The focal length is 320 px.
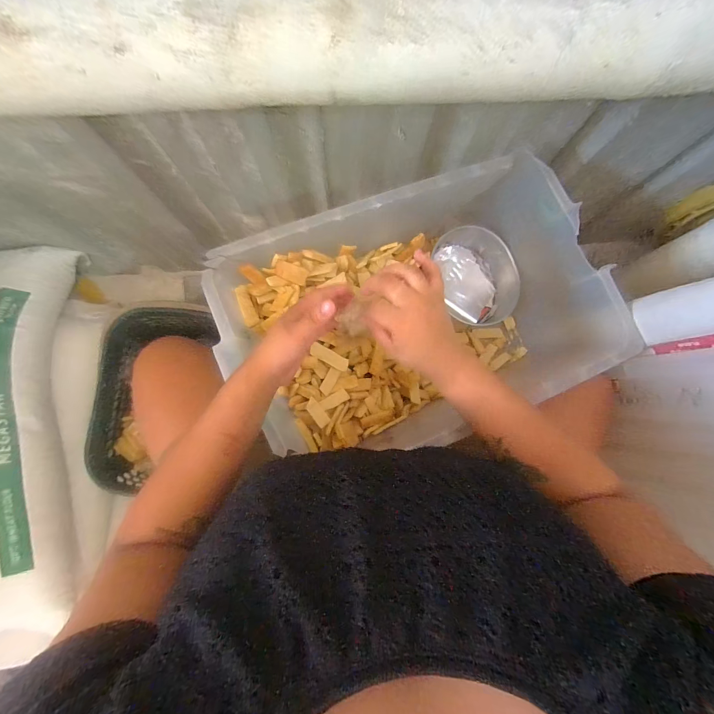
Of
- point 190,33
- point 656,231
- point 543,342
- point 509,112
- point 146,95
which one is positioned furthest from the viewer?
point 656,231

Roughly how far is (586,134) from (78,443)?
3.416 ft

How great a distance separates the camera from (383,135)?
431 millimetres

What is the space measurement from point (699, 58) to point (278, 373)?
0.464 metres

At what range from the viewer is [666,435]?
0.401 metres

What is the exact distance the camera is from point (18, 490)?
1.788ft

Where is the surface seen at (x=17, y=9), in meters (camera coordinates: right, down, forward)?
(-0.241, -0.246, 0.227)

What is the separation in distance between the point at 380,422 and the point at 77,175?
1.829 ft

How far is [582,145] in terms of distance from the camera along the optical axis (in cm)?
47.0

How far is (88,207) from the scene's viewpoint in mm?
532

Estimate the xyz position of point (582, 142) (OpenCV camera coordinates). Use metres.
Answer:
(0.327, -0.311, 0.464)

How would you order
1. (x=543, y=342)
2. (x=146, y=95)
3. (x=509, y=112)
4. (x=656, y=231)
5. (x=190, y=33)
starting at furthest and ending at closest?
1. (x=656, y=231)
2. (x=543, y=342)
3. (x=509, y=112)
4. (x=146, y=95)
5. (x=190, y=33)

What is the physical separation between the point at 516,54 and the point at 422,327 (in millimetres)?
230

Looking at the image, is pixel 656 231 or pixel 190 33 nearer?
pixel 190 33

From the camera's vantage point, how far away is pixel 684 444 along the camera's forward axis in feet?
1.268

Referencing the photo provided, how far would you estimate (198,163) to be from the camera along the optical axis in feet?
1.469

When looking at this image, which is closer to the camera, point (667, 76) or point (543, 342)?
point (667, 76)

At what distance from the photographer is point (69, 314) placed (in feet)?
2.221

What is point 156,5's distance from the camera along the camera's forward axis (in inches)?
9.12

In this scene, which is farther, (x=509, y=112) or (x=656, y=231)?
(x=656, y=231)

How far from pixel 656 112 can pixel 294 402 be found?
0.600 m

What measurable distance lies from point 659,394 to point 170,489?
0.553 meters

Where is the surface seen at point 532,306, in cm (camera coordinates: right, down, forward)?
(30.3, -8.8, 55.6)
